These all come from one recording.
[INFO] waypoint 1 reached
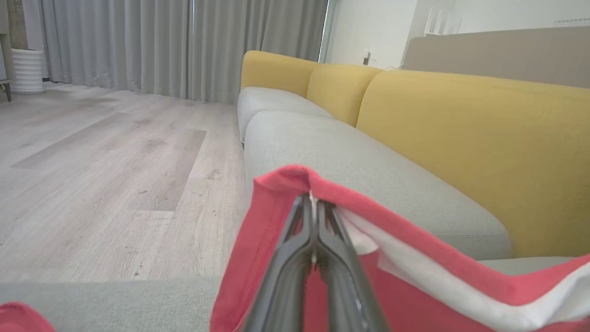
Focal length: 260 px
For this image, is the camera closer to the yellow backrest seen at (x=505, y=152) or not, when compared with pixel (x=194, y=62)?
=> Yep
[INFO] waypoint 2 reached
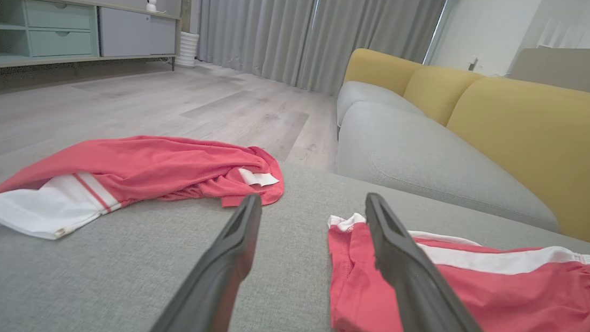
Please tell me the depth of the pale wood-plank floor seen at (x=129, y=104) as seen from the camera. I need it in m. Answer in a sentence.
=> It's about 1.66 m away.
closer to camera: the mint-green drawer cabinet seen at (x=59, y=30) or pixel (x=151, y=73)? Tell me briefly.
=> The mint-green drawer cabinet seen at (x=59, y=30), it seems.
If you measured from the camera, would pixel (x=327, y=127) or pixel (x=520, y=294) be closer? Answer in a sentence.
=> The nearer one is pixel (x=520, y=294).
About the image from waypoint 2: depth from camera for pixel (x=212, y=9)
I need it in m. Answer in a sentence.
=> It's 3.61 m away.
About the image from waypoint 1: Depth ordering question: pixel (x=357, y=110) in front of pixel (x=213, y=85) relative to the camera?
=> Yep
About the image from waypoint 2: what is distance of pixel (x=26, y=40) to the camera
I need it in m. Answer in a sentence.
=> The depth is 1.43 m.
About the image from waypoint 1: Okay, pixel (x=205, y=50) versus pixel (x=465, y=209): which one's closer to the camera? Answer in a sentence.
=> I'd say pixel (x=465, y=209).
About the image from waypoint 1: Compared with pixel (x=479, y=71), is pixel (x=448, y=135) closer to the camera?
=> Yep
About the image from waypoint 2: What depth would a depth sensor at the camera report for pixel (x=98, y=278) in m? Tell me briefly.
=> 0.21 m.
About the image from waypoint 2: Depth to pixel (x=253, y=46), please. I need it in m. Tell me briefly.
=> Looks like 3.69 m.
